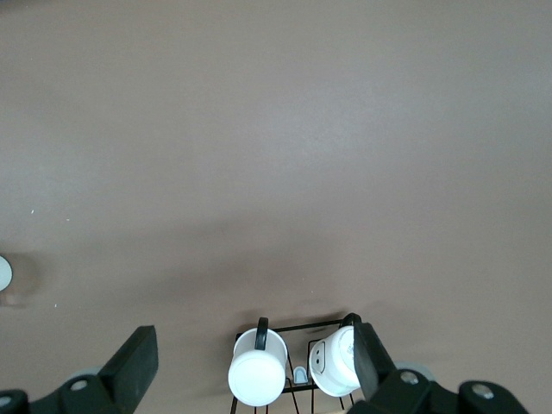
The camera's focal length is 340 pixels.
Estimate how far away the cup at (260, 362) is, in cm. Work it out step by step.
Actual size ≈ 8.3 cm
Endpoints: (232, 356), (285, 368)
Size in pixels = √((285 − 232)² + (368 − 356)²) = 54 px
Distance = focal length × actual size / size in pixels = 340 × 8.3 / 54 = 52.3 cm
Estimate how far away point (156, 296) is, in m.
0.64
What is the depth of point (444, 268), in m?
0.63
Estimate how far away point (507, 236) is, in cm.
62.4
